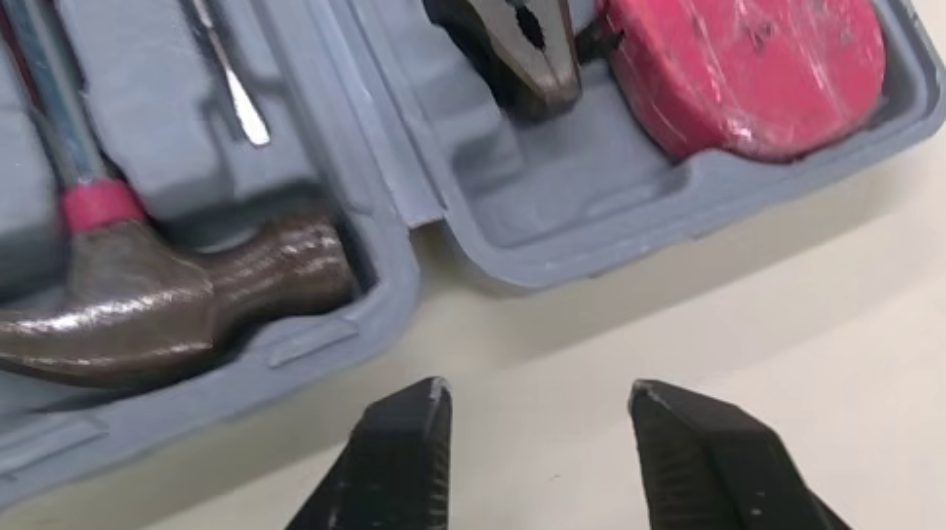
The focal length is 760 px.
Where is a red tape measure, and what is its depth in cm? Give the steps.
Position in the image: (738, 30)
Endpoints: (614, 69), (872, 8)
Span in the image = √((872 - 614)² + (69 - 8)²) = 265 px
True span ≈ 6.0 cm
Depth = focal length · true span / span in the image = 760 · 6.0 / 265 = 17.2 cm
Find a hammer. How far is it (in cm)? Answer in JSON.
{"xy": [114, 308], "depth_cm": 12.3}
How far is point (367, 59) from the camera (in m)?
0.142
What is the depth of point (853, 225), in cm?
17.3
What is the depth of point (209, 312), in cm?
12.7
